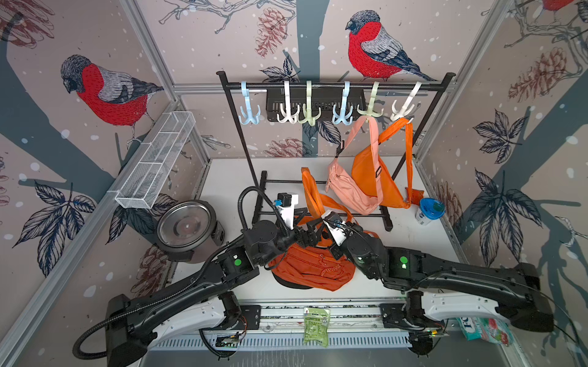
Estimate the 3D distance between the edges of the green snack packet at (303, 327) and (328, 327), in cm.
8.0
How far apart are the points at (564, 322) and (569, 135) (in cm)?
47.0
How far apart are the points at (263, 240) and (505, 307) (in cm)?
53.7
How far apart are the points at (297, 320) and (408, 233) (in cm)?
56.2
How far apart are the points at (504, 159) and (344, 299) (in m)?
0.70
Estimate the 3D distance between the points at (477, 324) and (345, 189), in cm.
60.1
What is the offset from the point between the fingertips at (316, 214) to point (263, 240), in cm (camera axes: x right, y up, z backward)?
-12.5, -2.7, 17.5
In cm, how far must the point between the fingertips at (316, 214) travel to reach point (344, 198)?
32.4
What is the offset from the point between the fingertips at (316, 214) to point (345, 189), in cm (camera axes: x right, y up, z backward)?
14.3, 5.7, -28.7
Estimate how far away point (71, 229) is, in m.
0.55
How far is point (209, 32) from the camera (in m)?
0.82
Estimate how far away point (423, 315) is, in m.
0.62
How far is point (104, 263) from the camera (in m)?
0.64
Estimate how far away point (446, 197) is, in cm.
103.3
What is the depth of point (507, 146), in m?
0.69
